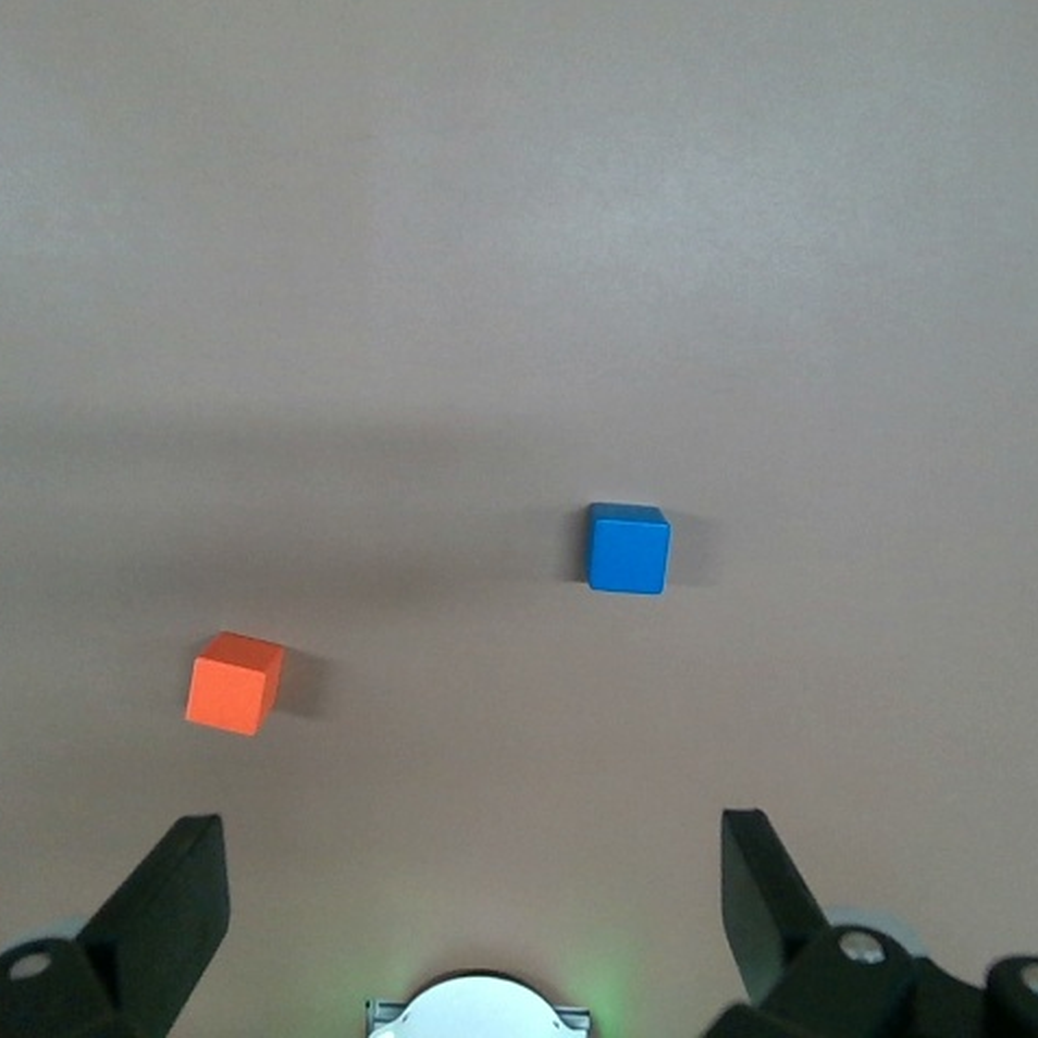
Suppose the orange cube located at (231,680) got nudged directly toward the blue cube located at (629,547). Would it move to the right or left in the image? -> Right.
Does the orange cube located at (231,680) fall inside the left half of the frame? -> Yes.
